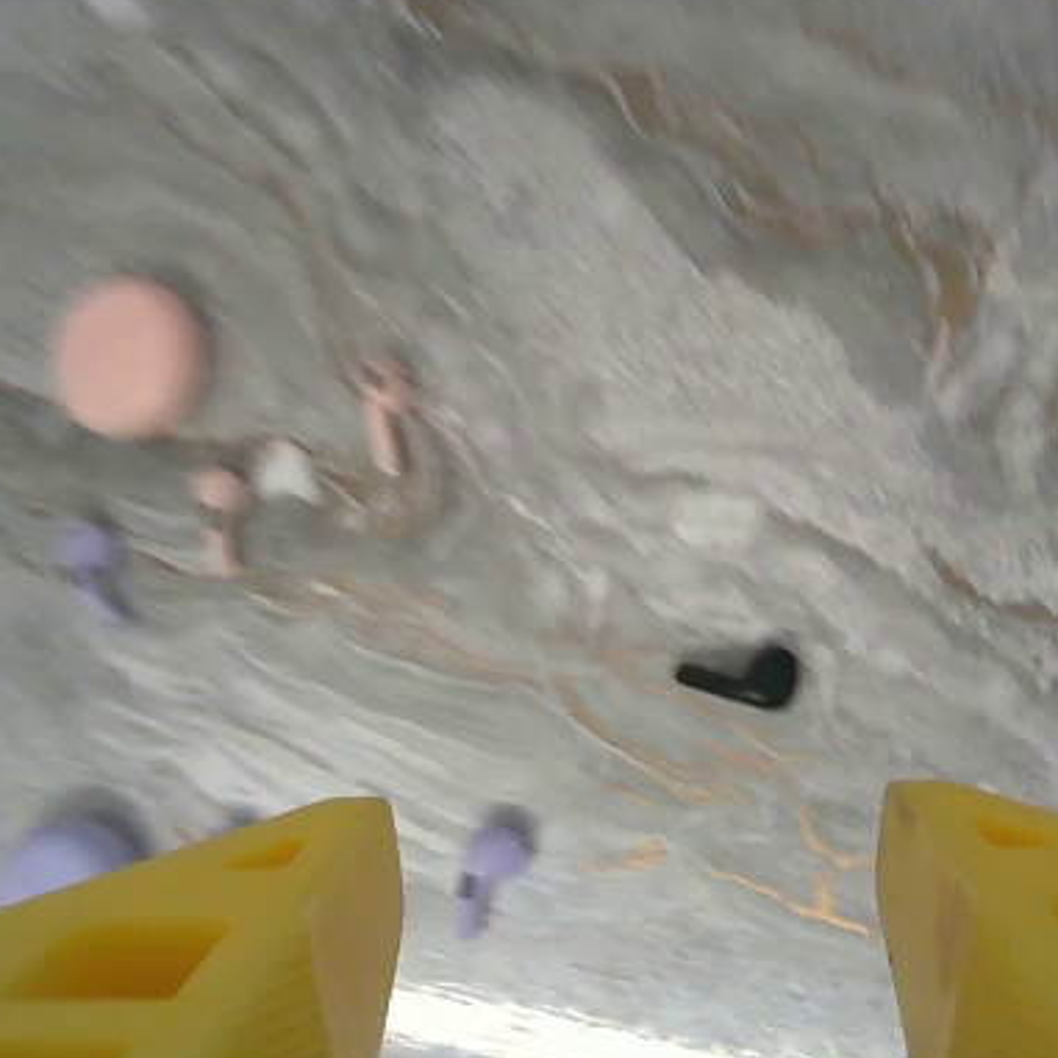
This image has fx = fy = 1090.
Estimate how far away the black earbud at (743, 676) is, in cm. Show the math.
Real size: about 3.1 cm
Edges: (676, 676), (798, 676)
Size in pixels = 798 - 676 = 122 px
Depth = focal length * real size / size in pixels = 1090 * 3.1 / 122 = 27.7 cm
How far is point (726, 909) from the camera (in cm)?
27.5
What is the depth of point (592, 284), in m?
0.304
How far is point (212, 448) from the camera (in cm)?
33.7
